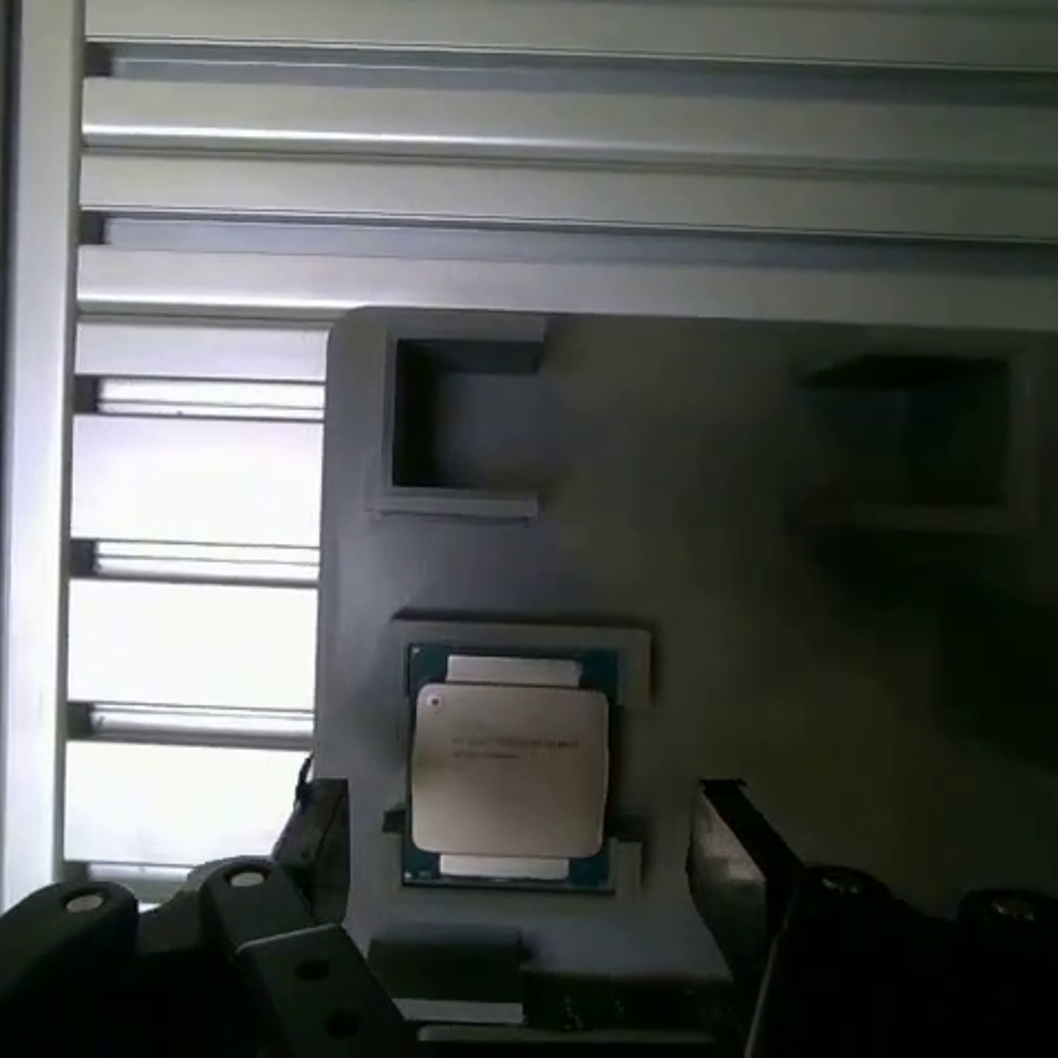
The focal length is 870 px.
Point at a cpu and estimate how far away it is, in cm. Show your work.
Position in the image: (508, 768)
Edge pixels: (505, 884), (514, 657)
Size in pixels = √((514 - 505)² + (884 - 657)²) = 227 px
True size ≈ 5.1 cm
Depth = focal length × true size / size in pixels = 870 × 5.1 / 227 = 19.5 cm
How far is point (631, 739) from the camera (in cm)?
20.2
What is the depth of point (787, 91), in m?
0.204
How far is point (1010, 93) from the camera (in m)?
0.203
